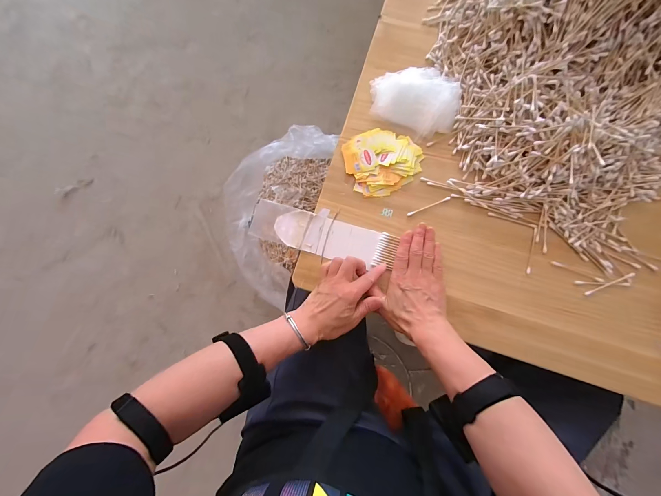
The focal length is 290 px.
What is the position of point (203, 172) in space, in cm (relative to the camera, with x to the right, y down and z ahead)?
(-48.6, -28.8, 110.4)

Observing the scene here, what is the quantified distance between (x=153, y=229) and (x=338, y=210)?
985 mm

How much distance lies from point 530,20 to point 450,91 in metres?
0.13

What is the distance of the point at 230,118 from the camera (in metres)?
1.11

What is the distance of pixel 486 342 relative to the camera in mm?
420

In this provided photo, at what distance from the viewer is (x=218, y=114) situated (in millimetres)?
1132

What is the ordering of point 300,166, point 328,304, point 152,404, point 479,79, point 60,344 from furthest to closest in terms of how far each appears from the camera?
1. point 60,344
2. point 300,166
3. point 479,79
4. point 328,304
5. point 152,404

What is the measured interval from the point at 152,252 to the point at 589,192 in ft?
4.29

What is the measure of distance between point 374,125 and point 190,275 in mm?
910

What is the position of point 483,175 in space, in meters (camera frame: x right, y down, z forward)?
(0.232, -0.110, 0.437)

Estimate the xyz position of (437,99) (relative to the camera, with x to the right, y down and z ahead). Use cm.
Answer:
(16.5, -22.9, 44.6)

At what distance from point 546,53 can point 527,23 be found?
0.05 meters

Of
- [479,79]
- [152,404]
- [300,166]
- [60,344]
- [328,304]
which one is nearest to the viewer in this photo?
[152,404]

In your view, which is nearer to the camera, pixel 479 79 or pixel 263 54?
pixel 479 79

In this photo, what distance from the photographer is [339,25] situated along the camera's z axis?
1.06 meters

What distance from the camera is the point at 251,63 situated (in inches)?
45.95

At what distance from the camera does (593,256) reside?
1.306ft

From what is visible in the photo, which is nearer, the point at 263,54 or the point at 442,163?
the point at 442,163

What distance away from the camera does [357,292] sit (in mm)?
391

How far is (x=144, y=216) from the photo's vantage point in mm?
1164

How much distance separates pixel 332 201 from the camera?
47.0 cm

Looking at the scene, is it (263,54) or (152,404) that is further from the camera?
(263,54)

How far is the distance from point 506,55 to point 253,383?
58.4 cm
